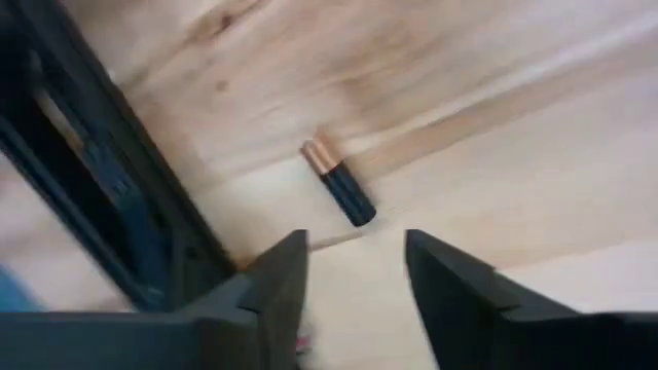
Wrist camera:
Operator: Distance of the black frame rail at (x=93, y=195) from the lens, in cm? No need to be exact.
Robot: Roughly 18 cm
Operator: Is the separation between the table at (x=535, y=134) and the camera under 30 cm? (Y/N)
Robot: Y
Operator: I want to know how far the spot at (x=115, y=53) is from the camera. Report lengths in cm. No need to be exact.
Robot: Roughly 16 cm
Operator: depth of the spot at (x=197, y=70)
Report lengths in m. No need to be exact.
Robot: Roughly 0.16 m
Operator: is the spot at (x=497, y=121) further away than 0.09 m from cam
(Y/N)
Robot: Y
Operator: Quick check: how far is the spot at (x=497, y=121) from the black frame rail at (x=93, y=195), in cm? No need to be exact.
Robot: Roughly 20 cm
